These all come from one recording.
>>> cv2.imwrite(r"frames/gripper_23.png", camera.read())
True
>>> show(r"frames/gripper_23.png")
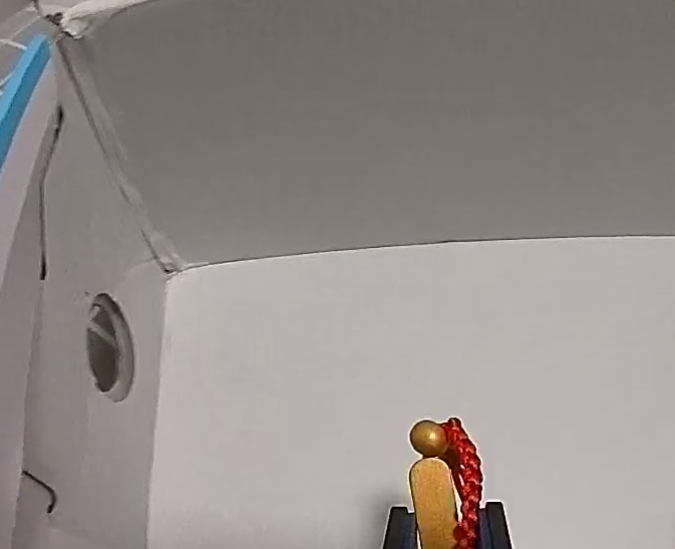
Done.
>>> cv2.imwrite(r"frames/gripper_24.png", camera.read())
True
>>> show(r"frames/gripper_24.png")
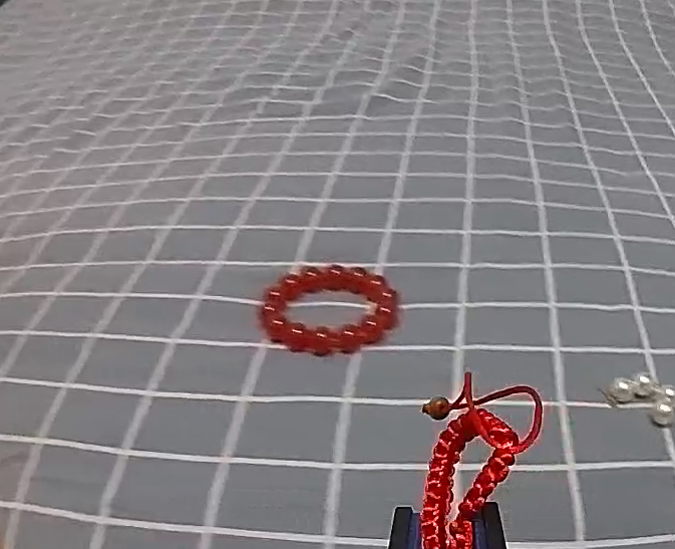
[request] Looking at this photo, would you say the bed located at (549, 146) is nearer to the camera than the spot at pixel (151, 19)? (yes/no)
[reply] yes
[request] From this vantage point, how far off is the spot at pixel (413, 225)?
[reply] 0.399 m
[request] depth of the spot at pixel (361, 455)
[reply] 0.255 m
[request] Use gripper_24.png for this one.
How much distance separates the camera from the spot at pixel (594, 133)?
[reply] 0.516 m
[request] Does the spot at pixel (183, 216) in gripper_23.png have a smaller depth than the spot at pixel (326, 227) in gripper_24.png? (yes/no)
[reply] yes
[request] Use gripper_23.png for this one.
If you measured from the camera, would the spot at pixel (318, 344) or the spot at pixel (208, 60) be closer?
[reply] the spot at pixel (208, 60)
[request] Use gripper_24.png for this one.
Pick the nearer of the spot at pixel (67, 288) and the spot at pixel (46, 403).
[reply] the spot at pixel (46, 403)
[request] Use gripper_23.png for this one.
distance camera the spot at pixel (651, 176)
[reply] 0.209 m
